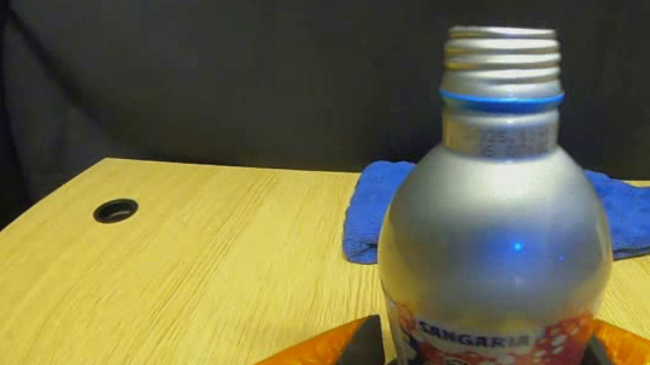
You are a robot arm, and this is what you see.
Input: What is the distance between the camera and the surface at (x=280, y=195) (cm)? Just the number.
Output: 38.5
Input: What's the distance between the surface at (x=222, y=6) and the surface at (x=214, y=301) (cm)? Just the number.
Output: 31.1
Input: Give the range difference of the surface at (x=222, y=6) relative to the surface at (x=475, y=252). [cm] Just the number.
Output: 28.6
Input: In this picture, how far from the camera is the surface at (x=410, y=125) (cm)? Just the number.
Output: 38.8
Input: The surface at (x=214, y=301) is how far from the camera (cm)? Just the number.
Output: 24.3
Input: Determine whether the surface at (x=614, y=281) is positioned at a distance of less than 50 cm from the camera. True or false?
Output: true
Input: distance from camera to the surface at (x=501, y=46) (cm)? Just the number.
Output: 6.7
